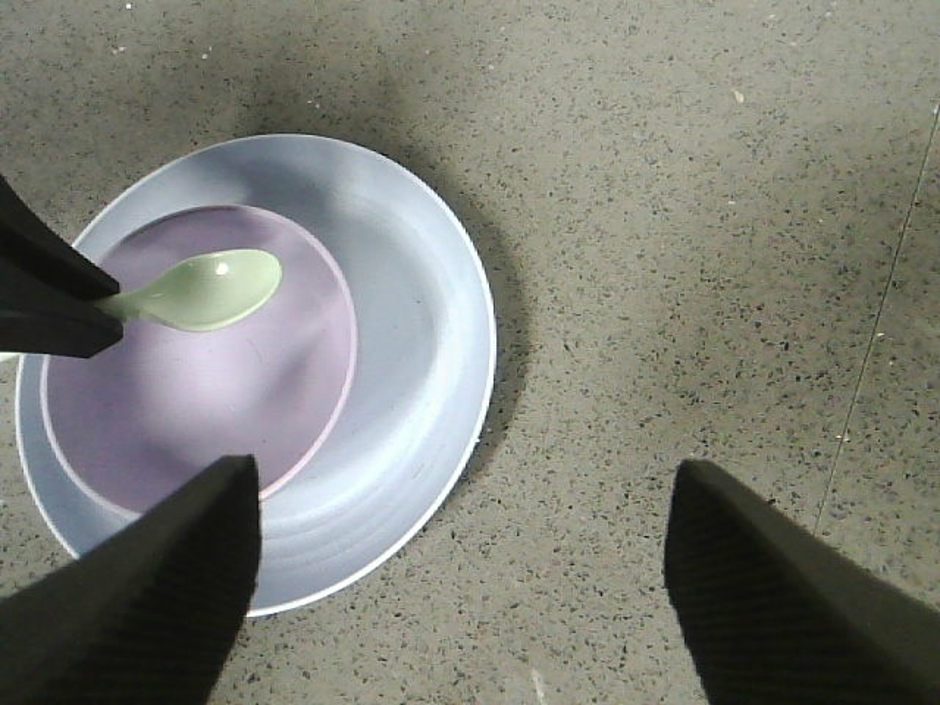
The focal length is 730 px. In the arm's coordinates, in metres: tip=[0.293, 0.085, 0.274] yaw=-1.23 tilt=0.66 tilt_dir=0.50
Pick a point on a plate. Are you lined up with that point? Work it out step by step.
Plate: pixel (397, 451)
Where the gripper would land if lowered vertically: (523, 525)
Error right in the picture ≈ -0.056 m
Error up in the picture ≈ 0.031 m
Picture right, in the arm's axes = (cos(yaw), sin(yaw)) = (cos(-1.23), sin(-1.23)) = (0.334, -0.942)
Picture up, in the arm's axes = (-sin(yaw), cos(yaw)) = (0.942, 0.334)
Move = error right * picture right + error up * picture up = -0.056 * (0.334, -0.942) + 0.031 * (0.942, 0.334) = (0.010, 0.063) m
New position = tip + move = (0.293, 0.085) + (0.010, 0.063) = (0.303, 0.148) m
Length of the move = sqrt(0.010^2 + 0.063^2) = 0.064 m
Lined up (within 0.02 m)? 0.064 >= 0.02, so no
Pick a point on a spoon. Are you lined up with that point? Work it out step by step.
Spoon: pixel (210, 290)
Where the gripper would land if lowered vertically: (523, 525)
Error right in the picture ≈ -0.116 m
Error up in the picture ≈ 0.086 m
Picture right, in the arm's axes = (cos(yaw), sin(yaw)) = (cos(-1.23), sin(-1.23)) = (0.334, -0.942)
Picture up, in the arm's axes = (-sin(yaw), cos(yaw)) = (0.942, 0.334)
Move = error right * picture right + error up * picture up = -0.116 * (0.334, -0.942) + 0.086 * (0.942, 0.334) = (0.042, 0.138) m
New position = tip + move = (0.293, 0.085) + (0.042, 0.138) = (0.335, 0.223) m
Length of the move = sqrt(0.042^2 + 0.138^2) = 0.144 m
Lined up (within 0.02 m)? 0.144 >= 0.02, so no
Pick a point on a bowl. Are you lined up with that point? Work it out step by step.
Bowl: pixel (141, 414)
Where the gripper would land if lowered vertically: (523, 525)
Error right in the picture ≈ -0.171 m
Error up in the picture ≈ 0.047 m
Picture right, in the arm's axes = (cos(yaw), sin(yaw)) = (cos(-1.23), sin(-1.23)) = (0.334, -0.942)
Picture up, in the arm's axes = (-sin(yaw), cos(yaw)) = (0.942, 0.334)
Move = error right * picture right + error up * picture up = -0.171 * (0.334, -0.942) + 0.047 * (0.942, 0.334) = (-0.013, 0.177) m
New position = tip + move = (0.293, 0.085) + (-0.013, 0.177) = (0.280, 0.262) m
Length of the move = sqrt((-0.013)^2 + 0.177^2) = 0.177 m
Lined up (within 0.02 m)? 0.177 >= 0.02, so no
